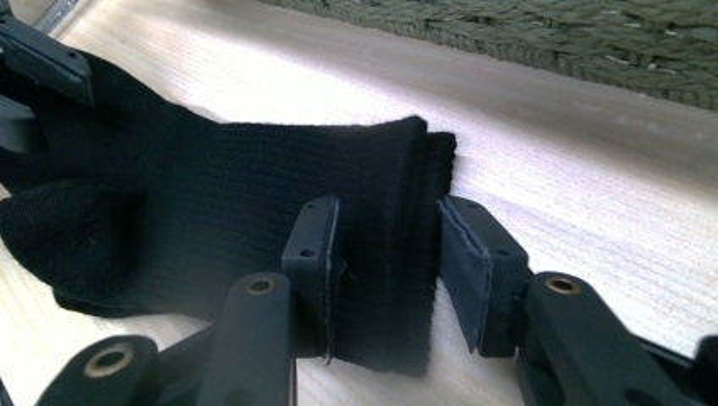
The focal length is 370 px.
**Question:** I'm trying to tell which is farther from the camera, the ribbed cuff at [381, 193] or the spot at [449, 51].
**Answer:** spot at [449, 51]

